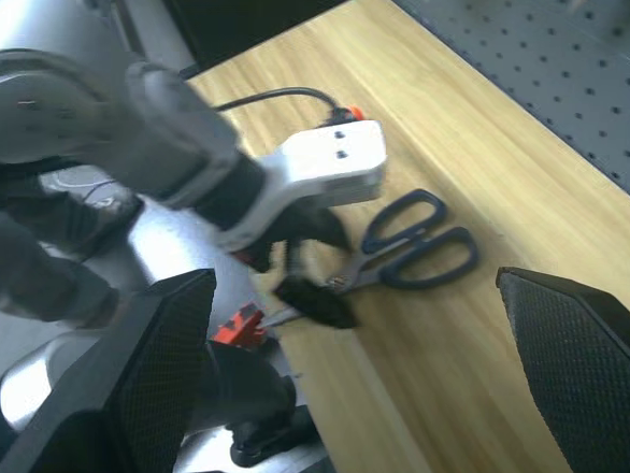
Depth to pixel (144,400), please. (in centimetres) about 6.8 centimetres
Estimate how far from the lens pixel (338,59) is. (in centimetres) about 47.5 centimetres
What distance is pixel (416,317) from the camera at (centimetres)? about 30.6 centimetres
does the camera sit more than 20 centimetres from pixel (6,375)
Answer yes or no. yes
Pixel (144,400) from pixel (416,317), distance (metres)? about 0.260 metres
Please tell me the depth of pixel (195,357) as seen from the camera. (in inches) about 3.5 inches
